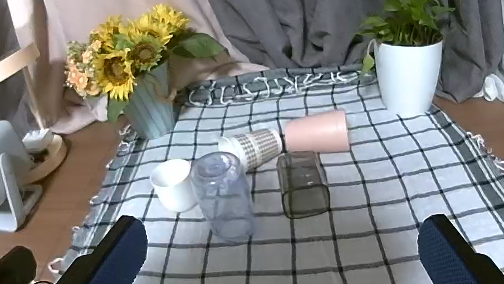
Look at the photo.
Is the pink cup at column 317, row 130 small enough across to fit a 2.8 centimetres opening? Yes or no?
No.
Kindly provide the distance between the dark smoky cup at column 303, row 192 and the patterned paper cup at column 254, row 147. Report lengths in cm.
11.3
For the log: distance between the white cup at column 175, row 192 and the pink cup at column 317, row 130, in cm?
25.3
Could you tell me how long the pink cup at column 317, row 130 is in the real world, in cm?
10.8
Determine whether the dark smoky cup at column 303, row 192 is wider than 10 centimetres. Yes or no?
No.
For this image, determine the depth of the white cup at column 175, row 192. Report lengths in cm.
49.1
What depth would a depth sensor at the camera report for the pink cup at column 317, row 130, in cm?
57.5
